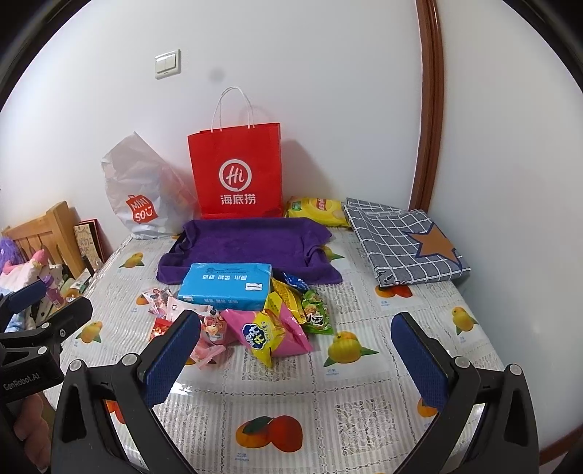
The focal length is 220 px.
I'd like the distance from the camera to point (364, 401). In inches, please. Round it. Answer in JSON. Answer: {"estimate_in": 9}
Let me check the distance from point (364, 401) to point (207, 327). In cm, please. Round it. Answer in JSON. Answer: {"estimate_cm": 24}
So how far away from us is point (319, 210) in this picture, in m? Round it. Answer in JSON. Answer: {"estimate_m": 0.61}
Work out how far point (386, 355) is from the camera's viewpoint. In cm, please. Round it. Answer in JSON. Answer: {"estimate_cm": 30}
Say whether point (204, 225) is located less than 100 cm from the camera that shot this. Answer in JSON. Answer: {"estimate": true}
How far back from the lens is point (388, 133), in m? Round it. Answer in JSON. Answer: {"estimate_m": 0.59}
